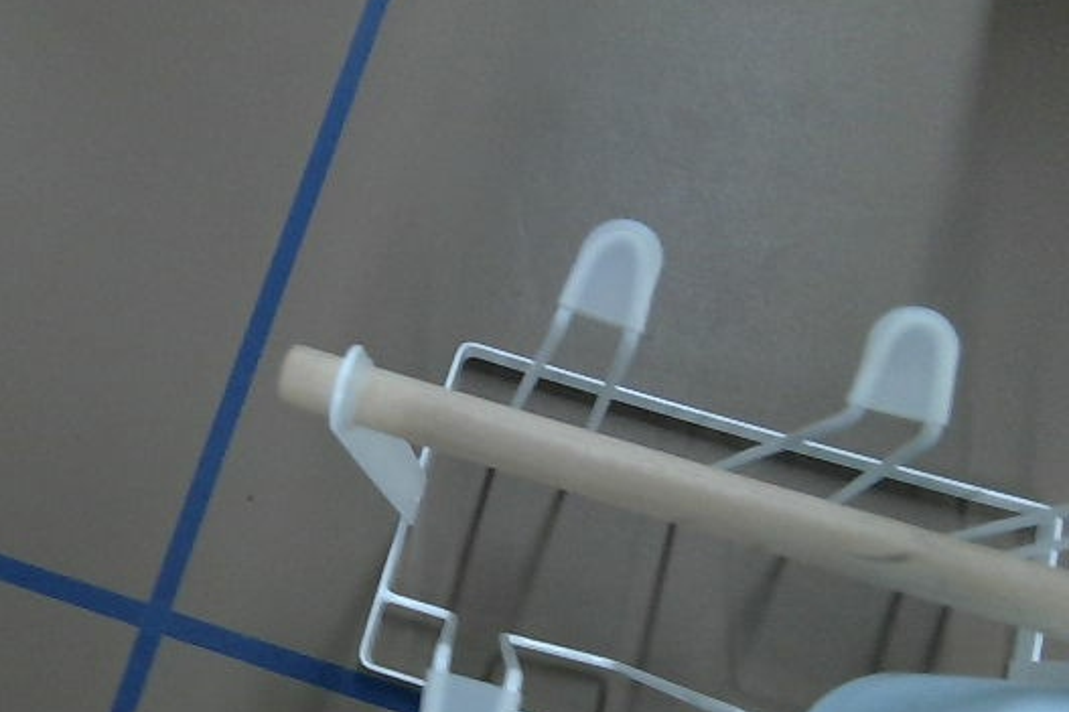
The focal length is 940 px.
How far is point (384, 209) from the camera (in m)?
0.399
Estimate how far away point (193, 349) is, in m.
0.394
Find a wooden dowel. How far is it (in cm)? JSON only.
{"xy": [895, 554], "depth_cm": 18.4}
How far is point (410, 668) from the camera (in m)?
0.357
